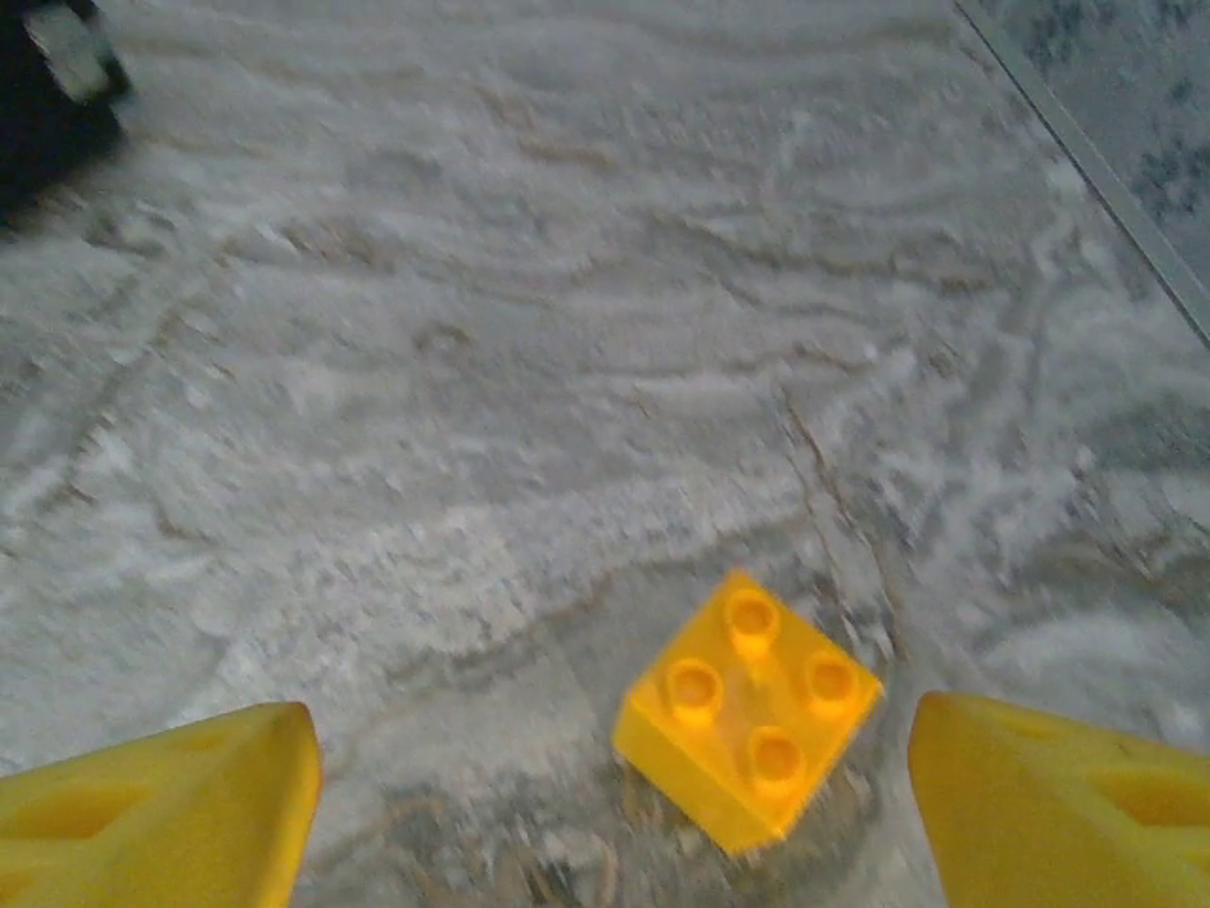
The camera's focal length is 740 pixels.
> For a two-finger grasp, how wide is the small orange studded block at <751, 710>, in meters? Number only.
0.032
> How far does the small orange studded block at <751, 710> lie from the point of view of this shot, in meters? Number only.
0.120
